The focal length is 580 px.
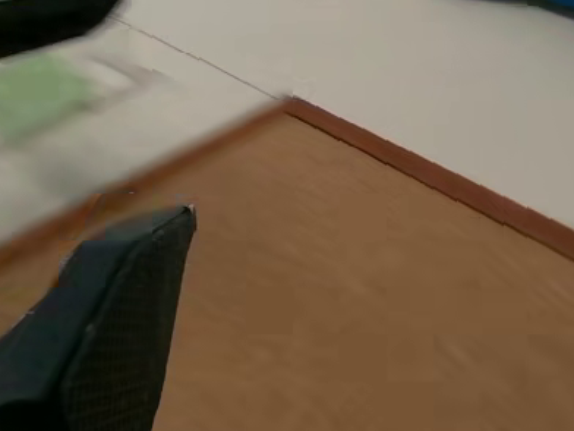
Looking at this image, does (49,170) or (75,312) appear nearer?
(75,312)

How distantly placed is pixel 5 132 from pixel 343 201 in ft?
0.827

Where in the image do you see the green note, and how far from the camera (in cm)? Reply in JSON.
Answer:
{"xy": [30, 91], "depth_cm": 45.2}

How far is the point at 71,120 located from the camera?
423mm

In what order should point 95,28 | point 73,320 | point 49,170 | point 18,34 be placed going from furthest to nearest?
1. point 49,170
2. point 95,28
3. point 18,34
4. point 73,320

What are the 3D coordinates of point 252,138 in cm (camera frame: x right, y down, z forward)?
(-2.2, -5.0, 37.2)

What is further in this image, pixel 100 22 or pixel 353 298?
pixel 100 22

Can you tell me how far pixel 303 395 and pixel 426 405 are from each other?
4.7 cm

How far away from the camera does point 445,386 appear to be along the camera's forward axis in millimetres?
225

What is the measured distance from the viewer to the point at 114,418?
7.1 cm

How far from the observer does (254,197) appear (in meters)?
0.326

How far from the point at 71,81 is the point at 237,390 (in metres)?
0.323

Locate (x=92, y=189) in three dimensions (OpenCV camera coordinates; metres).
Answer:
(-0.116, -0.016, 0.355)

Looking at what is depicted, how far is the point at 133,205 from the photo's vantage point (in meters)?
0.330

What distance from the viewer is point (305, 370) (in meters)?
0.238

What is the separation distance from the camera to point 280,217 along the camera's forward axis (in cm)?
31.0

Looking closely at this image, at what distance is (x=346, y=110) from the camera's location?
1.319 ft

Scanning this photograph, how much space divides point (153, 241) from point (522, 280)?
21.9 cm
